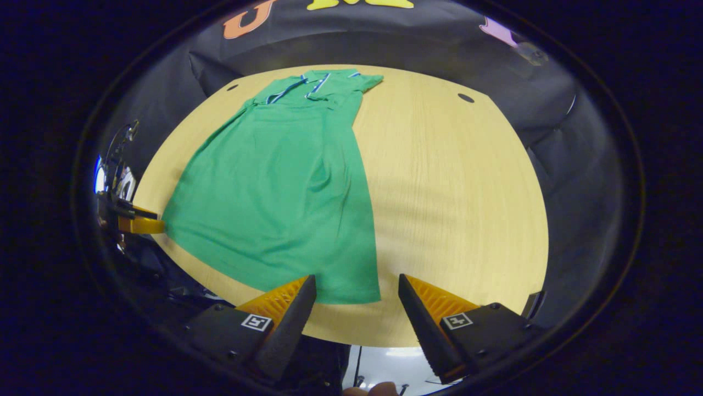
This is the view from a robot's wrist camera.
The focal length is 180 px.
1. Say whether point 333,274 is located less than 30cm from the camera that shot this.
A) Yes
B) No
A)
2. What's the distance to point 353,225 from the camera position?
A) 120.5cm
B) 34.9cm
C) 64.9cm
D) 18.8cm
D)
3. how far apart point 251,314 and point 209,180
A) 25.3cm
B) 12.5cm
A)
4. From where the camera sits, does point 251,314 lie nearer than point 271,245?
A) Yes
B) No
A)
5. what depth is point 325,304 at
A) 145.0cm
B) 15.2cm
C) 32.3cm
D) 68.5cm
B)
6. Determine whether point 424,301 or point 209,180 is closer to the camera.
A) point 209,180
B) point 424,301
B)
